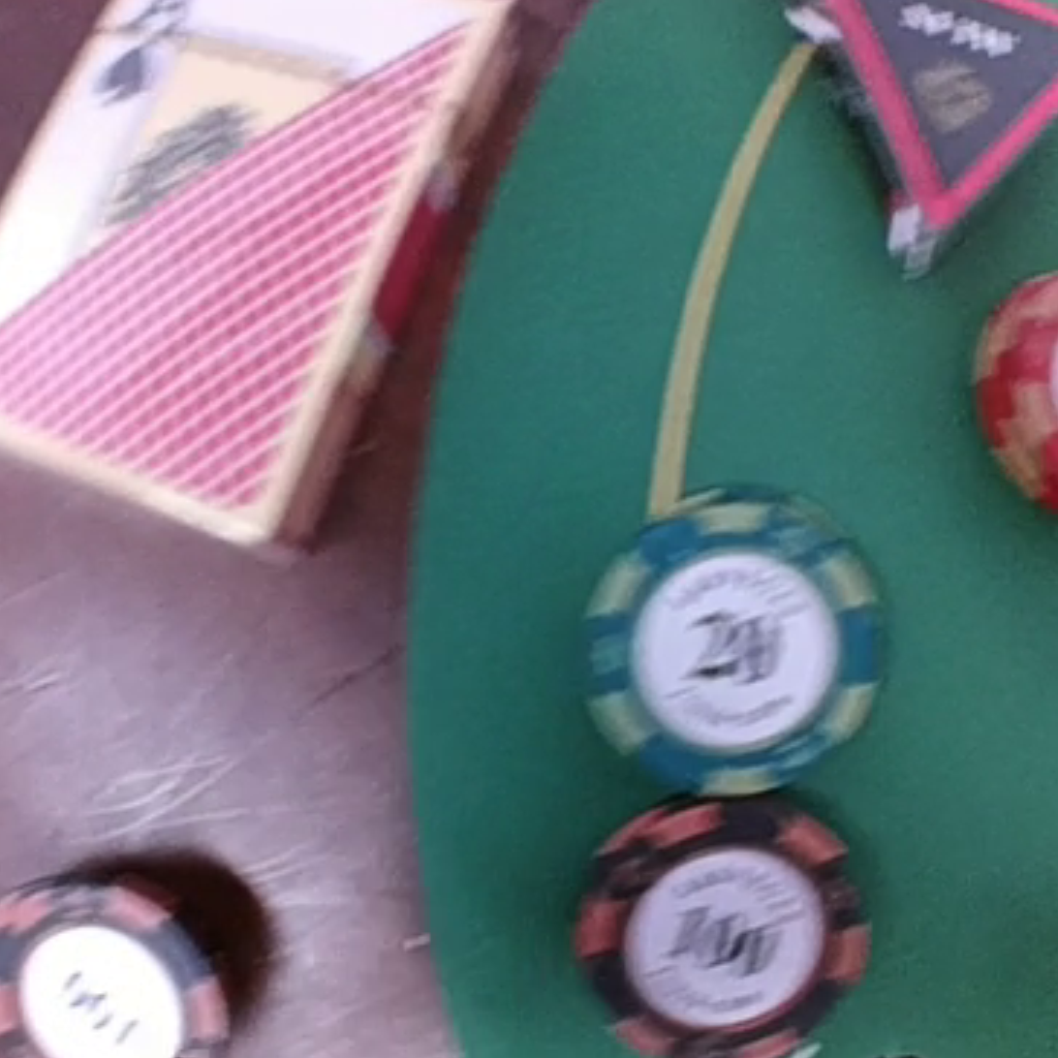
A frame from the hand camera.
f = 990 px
Verify: width of the green striped poker chip seen at column 736, row 623 > 2 centimetres?
(A) No (B) Yes
(B) Yes
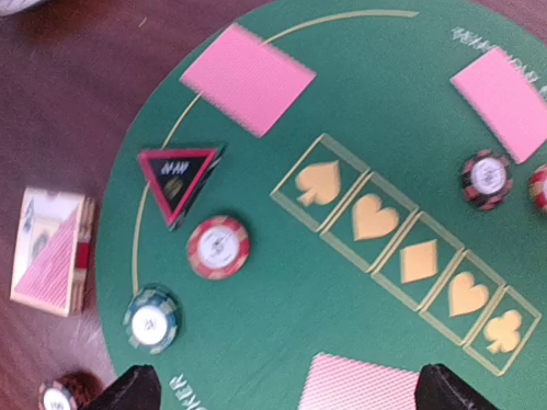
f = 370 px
Verify: width of the red striped chip seen at column 218, row 245 > 8.7 centimetres?
(A) Yes (B) No
(B) No
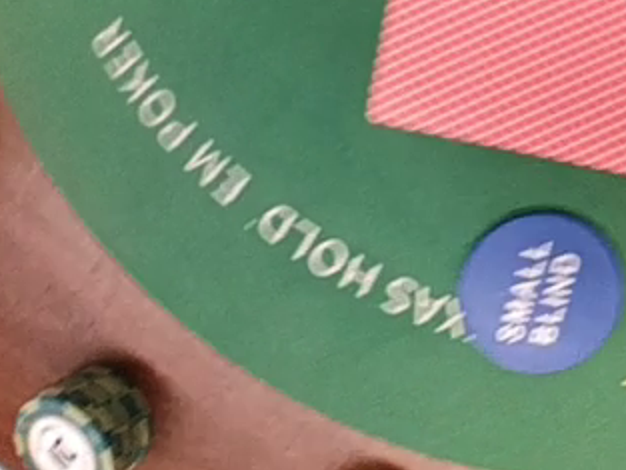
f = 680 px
Verify: width of the blue poker chip seen at column 541, row 283 > 3 centimetres?
(A) No (B) Yes
(B) Yes
